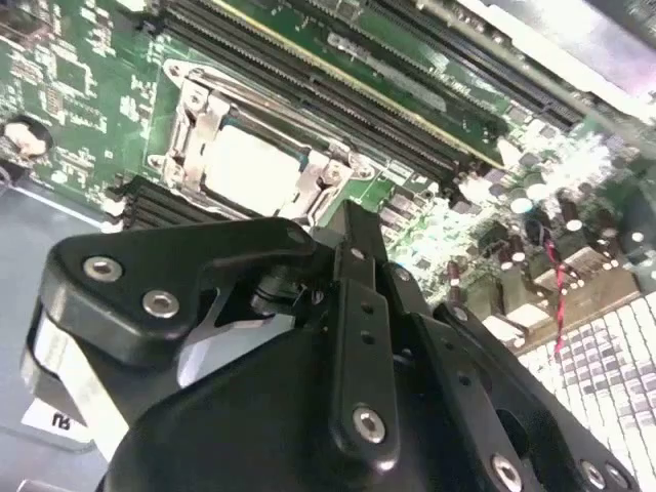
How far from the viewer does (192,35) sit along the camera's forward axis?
0.131 m

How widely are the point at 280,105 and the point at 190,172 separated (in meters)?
0.055

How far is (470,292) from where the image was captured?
0.201 m

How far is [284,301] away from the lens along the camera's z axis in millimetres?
113

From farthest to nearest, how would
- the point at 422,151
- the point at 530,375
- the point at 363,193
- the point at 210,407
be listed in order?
the point at 363,193 > the point at 422,151 > the point at 530,375 > the point at 210,407

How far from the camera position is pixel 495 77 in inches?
4.76

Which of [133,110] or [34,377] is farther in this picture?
[133,110]

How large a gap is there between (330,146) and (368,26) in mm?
45

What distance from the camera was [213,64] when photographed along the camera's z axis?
13.7 cm

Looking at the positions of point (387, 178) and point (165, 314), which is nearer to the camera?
point (165, 314)

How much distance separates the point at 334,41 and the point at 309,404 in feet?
0.347

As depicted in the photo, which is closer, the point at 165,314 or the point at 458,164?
the point at 165,314

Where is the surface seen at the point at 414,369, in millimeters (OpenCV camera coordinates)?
(20, 29, 93)

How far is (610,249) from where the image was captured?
162mm

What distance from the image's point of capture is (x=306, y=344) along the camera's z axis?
0.084 metres

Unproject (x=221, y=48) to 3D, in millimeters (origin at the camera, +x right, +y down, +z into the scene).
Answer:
(-34, -64, 132)

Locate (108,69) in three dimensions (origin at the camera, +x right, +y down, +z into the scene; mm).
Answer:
(-81, -64, 149)

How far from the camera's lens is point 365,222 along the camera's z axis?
14.5 cm

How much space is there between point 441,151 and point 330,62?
0.050m

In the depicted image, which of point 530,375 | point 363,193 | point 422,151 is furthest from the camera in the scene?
point 363,193

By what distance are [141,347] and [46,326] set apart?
0.81 inches

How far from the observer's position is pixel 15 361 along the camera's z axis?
0.642 ft

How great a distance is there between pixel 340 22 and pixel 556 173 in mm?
91
